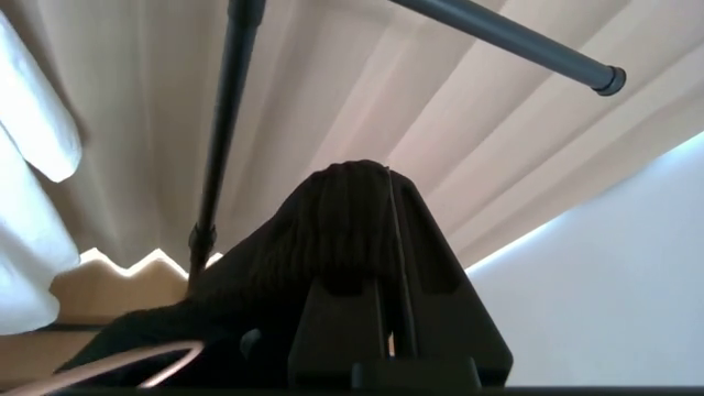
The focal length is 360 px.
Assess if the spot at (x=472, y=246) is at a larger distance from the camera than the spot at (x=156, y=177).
yes

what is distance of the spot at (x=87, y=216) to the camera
0.829 m

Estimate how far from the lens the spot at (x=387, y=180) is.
0.122 m

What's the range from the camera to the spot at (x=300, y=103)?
0.682 m

